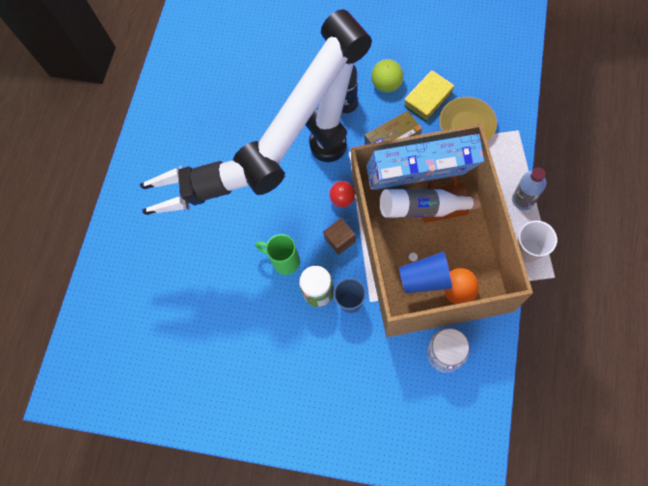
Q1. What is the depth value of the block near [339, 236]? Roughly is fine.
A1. Around 1.4 m.

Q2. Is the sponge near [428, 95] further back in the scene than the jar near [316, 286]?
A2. yes

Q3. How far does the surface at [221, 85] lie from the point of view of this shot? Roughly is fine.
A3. 1.6 m or so.

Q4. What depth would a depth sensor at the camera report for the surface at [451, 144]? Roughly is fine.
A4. Depth: 1.2 m.

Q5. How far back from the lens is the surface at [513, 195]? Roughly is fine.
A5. 1.4 m or so.

